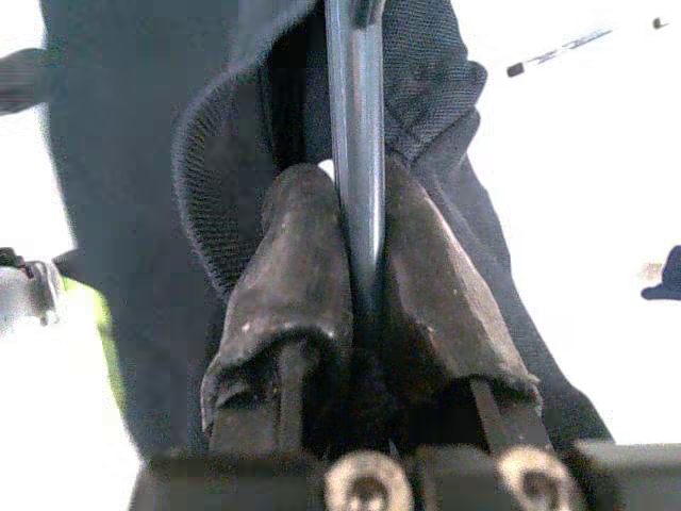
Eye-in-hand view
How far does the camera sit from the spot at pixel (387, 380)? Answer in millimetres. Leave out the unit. 61
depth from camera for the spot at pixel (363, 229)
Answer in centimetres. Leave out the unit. 6.5
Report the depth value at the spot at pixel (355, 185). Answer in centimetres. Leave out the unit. 6.4
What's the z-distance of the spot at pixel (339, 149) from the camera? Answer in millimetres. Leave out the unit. 65
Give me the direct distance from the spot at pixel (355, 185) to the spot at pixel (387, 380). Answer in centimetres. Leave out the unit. 2.9
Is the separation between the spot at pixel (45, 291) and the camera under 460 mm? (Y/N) Y
